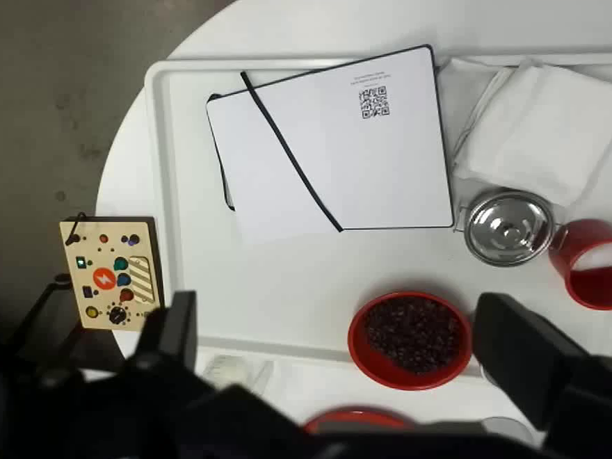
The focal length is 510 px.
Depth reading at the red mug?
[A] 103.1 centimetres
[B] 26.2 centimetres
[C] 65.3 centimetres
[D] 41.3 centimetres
C
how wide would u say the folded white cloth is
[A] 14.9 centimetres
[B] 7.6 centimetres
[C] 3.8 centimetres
A
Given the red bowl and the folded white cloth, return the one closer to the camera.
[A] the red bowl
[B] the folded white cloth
B
